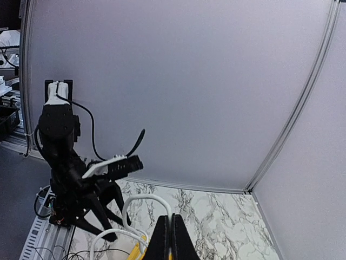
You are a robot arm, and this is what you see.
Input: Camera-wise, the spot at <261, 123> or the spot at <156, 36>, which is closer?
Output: spot at <156, 36>
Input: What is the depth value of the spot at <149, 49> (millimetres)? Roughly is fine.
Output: 524
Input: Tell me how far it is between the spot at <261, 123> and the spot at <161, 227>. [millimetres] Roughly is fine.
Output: 707
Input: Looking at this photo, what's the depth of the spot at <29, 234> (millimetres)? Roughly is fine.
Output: 364
